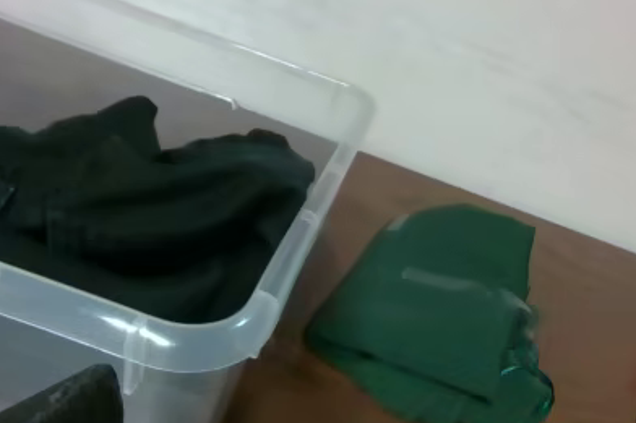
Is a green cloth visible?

Yes

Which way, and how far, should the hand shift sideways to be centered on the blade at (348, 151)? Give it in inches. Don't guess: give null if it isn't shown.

null

